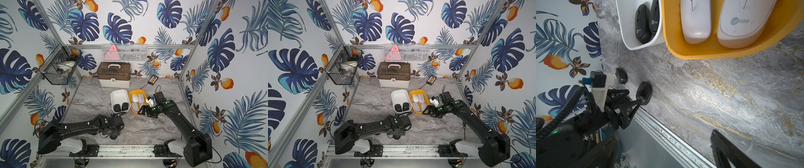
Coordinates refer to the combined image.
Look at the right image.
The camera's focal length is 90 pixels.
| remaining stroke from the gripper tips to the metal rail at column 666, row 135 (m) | 0.158 |
